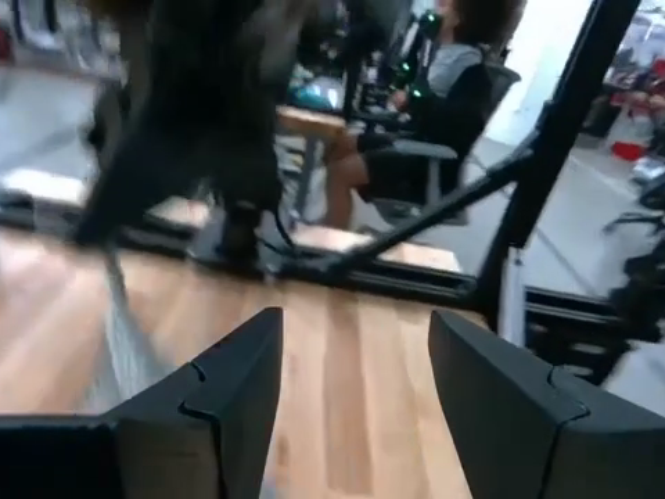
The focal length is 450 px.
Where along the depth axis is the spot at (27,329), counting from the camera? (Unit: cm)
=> About 44.8 cm from the camera.
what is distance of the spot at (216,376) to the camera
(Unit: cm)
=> The spot at (216,376) sits about 6.9 cm away.
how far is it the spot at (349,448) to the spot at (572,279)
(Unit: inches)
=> approx 112.8 in
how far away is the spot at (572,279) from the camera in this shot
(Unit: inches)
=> Estimated at 112.1 in.
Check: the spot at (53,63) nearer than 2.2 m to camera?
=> Nope.
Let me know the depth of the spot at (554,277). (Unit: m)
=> That's 2.808 m.
